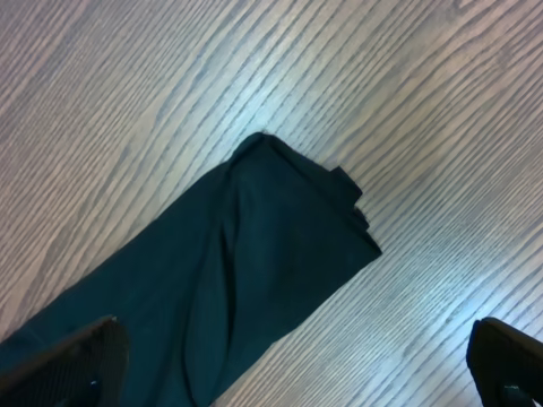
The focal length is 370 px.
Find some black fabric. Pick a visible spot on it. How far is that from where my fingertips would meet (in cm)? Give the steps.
Where the fingertips would meet: at (297, 336), depth ≈ 9.5 cm
Black fabric: at (259, 242), depth ≈ 28.9 cm
Ahead = object depth − fingertip depth = 28.9 − 9.5 = 19.4 cm
Right of the fingertips ≈ -3.0 cm
Down from the fingertips ≈ -0.3 cm
Straight-line distance = √(ahead² + right² + down²) = √(19.4² + (-3.0)² + (-0.3)²) = 19.6 cm
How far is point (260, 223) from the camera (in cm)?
28.5
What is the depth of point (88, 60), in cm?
28.4
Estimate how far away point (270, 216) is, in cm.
28.3
